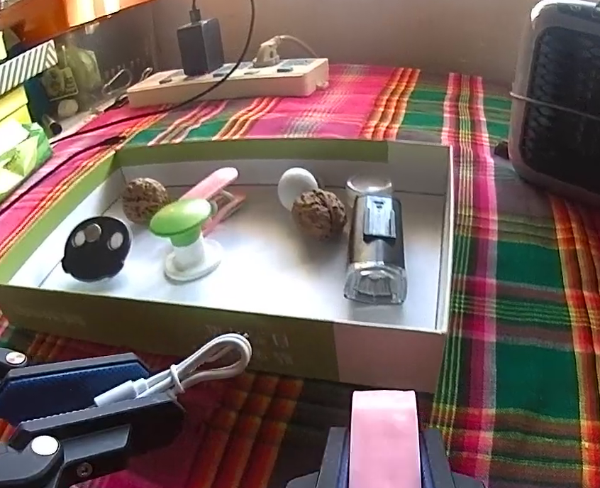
Q: What's the z-distance of the point at x=564, y=154 from the camera?
A: 9.2 inches.
Q: Does the camera see the point at x=107, y=176 at a greater distance than the point at x=589, y=170? (Y/N)
A: Y.
Q: is the point at x=548, y=200 closer than 20 inches to the camera
(Y/N)
A: Y.
Q: what is distance between the point at x=96, y=376 and the point at x=502, y=299
A: 6.9 inches.
Q: What's the range from the camera to the point at x=586, y=189?
A: 9.2 inches.
Q: The point at x=548, y=200 to the point at x=564, y=154, how far?
A: 1.3 inches.
